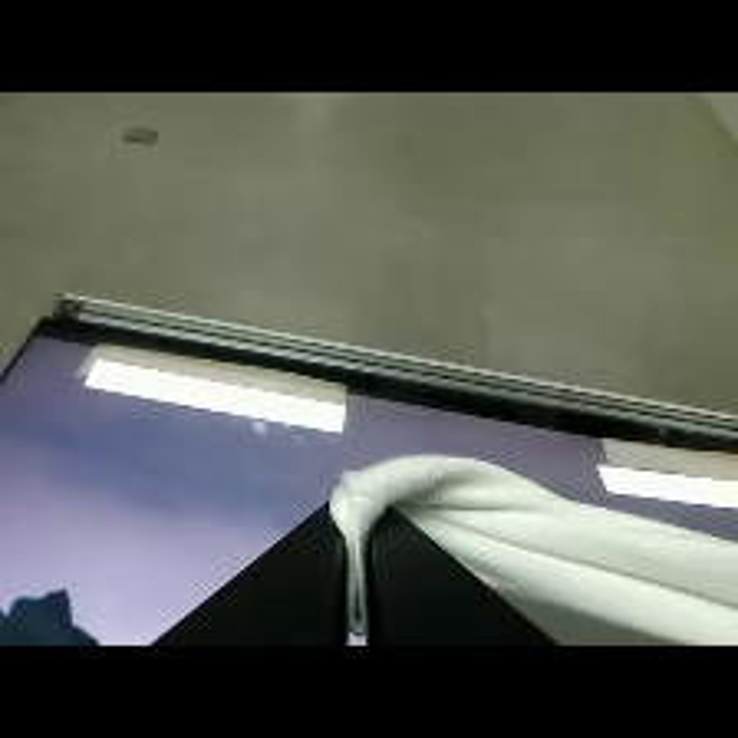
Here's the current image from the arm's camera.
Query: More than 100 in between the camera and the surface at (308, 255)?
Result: No.
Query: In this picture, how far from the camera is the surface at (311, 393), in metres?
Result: I'd say 1.03 m.
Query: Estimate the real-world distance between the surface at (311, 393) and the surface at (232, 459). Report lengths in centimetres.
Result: Roughly 16 cm.
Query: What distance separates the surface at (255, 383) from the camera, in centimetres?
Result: The depth is 103 cm.
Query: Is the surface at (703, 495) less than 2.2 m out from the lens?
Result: Yes.
